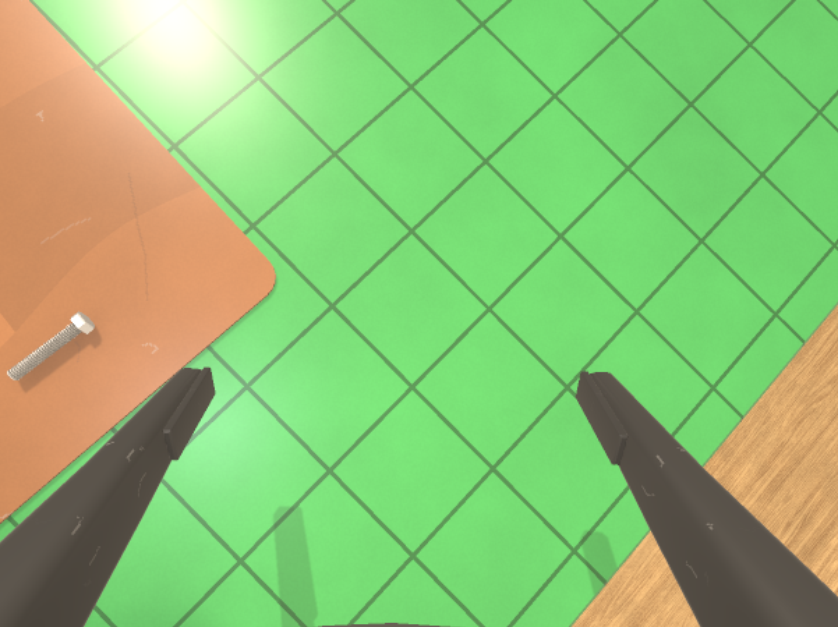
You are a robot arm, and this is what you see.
<question>Along the approach axis only, how far from the fingertips to the bolt, in centimeters?</question>
<answer>3.1</answer>
<question>To grab the bolt, do I steer left or right?</question>
<answer>left</answer>
<question>Sideways, where's pixel x=187, y=36 compared to the fingertips, in centimeters? Use signs: + is right.</question>
<answer>-7.2</answer>
<question>Do the fingers need to come up or go down in the wrist cam's view to aim at pixel x=340, y=197?</question>
<answer>up</answer>
<question>Horizontal and vertical move so the jaws point at pixel x=594, y=48, in centimeters? Use signs: + is right and up.</question>
<answer>[7.4, 7.2]</answer>
<question>How far in the gripper's pointing direction does pixel x=340, y=197 lie beyond the fingertips, in centimeters?</question>
<answer>7.4</answer>
